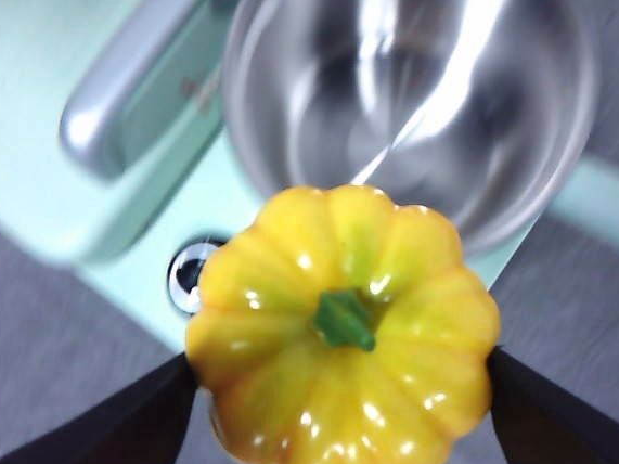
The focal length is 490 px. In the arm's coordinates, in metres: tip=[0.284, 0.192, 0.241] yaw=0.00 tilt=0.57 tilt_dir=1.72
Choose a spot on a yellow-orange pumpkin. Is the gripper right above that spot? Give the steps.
Yellow-orange pumpkin: pixel (342, 337)
Where the gripper would land: (343, 366)
Gap right in the picture ~ 0.001 m
Gap up in the picture ~ 0.007 m
Picture right, in the arm's axes = (cos(yaw), sin(yaw)) = (cos(0.00), sin(0.00)) = (1.000, 0.000)
Picture up, in the arm's axes = (-sin(yaw), cos(yaw)) = (0.000, 1.000)
Move = gap right * picture right + gap up * picture up = 0.001 * (1.000, 0.000) + 0.007 * (0.000, 1.000) = (0.001, 0.007) m
Goal = tip + move = (0.284, 0.192) + (0.001, 0.007) = (0.285, 0.199) m
Distance to move = sqrt(0.001**2 + 0.007**2) = 0.007 m
Lined up (within 0.02 m)? 0.007 < 0.02, so yes
